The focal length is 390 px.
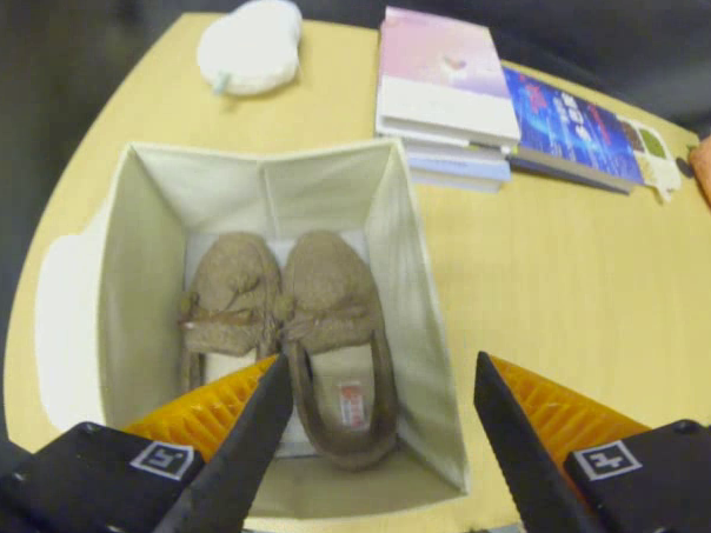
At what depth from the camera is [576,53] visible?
598mm

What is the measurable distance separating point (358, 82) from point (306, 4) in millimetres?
321

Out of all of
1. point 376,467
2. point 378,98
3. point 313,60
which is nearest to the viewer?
point 376,467

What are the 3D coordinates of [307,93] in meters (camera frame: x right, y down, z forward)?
(-0.073, -0.274, 0.488)

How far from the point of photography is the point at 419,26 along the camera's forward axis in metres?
0.436

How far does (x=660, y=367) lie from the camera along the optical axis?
387mm

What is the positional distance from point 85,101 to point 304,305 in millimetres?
756

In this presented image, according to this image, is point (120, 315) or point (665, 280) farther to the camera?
point (665, 280)

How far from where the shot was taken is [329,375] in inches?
13.25

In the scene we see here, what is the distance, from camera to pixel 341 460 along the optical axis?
27.1 cm

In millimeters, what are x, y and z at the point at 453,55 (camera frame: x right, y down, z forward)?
(121, -308, 413)

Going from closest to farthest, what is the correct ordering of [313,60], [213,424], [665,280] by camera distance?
[213,424], [665,280], [313,60]

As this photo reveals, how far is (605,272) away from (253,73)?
1.758ft

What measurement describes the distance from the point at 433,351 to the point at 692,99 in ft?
3.283

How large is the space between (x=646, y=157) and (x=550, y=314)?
42.5cm

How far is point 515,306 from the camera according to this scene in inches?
15.64

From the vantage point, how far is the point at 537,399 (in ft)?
0.351

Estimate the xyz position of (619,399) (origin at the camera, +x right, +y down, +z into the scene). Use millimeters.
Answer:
(311, 200, 365)

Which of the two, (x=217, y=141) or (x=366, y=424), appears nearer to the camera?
(x=366, y=424)

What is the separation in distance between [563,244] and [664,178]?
32.3 cm

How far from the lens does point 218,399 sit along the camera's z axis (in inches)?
4.59

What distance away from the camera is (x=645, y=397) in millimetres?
369

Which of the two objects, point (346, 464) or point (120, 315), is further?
point (346, 464)
